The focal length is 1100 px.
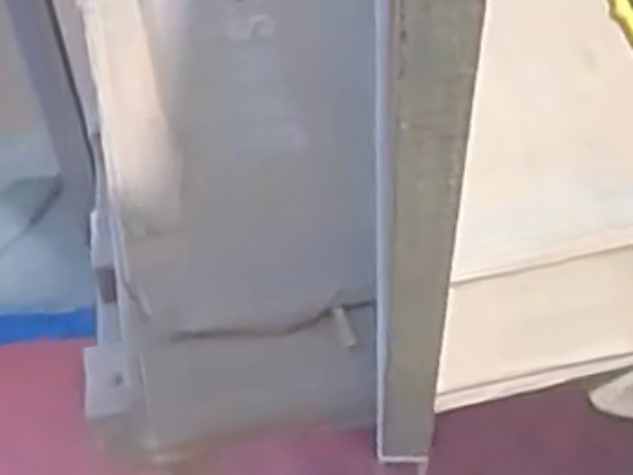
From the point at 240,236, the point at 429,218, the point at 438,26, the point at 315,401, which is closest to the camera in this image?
the point at 438,26

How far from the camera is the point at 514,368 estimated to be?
0.531 metres

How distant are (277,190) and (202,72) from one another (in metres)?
0.097

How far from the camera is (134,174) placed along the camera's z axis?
0.598 m

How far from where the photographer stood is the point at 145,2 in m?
0.671

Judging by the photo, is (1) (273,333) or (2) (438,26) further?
(1) (273,333)

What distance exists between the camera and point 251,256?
0.570m

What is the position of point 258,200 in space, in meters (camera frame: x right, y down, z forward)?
(-0.030, -0.020, 0.587)

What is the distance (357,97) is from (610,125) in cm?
14.0

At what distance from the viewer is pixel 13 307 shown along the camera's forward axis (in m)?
1.667

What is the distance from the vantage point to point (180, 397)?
0.525 m

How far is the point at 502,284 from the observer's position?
556mm

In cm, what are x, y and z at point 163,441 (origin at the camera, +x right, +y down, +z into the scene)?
(-7.0, 9.3, 50.8)

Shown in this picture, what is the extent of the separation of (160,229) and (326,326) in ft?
0.334

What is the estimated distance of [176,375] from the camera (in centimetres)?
53.4

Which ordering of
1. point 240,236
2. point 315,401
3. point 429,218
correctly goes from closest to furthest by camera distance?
point 429,218 → point 315,401 → point 240,236

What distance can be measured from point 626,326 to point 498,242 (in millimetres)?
76

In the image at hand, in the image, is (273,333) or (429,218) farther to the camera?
(273,333)

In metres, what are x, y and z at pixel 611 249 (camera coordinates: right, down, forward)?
(0.154, 0.006, 0.571)

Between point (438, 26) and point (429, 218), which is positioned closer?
point (438, 26)

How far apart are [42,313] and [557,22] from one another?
3.829ft

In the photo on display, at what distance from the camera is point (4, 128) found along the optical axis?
1586 mm

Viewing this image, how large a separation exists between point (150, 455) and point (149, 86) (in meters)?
0.230
